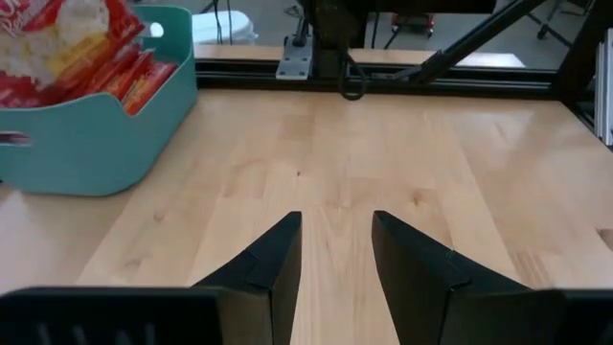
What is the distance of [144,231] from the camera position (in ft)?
0.98

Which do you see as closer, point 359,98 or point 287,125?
point 287,125

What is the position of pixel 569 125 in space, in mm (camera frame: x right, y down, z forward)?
(362, -70, 427)

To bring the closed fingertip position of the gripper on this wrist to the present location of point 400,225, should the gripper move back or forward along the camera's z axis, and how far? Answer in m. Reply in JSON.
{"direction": "back", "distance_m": 0.018}

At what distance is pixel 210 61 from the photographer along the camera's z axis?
519 millimetres

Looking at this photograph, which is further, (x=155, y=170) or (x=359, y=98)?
(x=359, y=98)

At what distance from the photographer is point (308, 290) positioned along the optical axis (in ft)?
0.84

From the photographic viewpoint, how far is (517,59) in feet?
1.84

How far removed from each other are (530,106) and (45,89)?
0.60m

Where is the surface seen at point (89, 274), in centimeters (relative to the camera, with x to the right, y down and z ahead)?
(-19.1, 8.6, 26.7)

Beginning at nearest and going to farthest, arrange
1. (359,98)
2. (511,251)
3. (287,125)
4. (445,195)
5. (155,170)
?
(511,251)
(445,195)
(155,170)
(287,125)
(359,98)

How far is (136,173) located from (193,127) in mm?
112

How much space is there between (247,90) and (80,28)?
0.744 ft

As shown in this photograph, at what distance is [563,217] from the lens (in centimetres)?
31.0

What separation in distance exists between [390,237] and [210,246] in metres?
0.24

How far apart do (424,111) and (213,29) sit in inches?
41.99

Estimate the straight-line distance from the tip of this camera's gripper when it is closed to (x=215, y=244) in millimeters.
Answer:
209

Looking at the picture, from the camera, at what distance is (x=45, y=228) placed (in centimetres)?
30.3

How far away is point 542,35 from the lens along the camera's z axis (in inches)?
108.50

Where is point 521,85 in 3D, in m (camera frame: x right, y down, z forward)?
(0.327, -0.139, 0.474)

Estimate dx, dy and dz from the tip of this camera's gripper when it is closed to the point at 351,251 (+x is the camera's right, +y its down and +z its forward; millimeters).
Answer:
(29, 50, 174)

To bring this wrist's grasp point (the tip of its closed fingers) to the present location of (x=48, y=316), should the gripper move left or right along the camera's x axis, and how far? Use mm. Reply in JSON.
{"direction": "left", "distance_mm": 40}

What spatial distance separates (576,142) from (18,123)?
0.60 m

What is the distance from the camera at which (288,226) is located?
0.09 meters

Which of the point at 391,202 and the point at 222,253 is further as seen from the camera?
the point at 391,202

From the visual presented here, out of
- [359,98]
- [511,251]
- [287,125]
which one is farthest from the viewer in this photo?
[359,98]

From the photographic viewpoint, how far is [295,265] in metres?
0.09
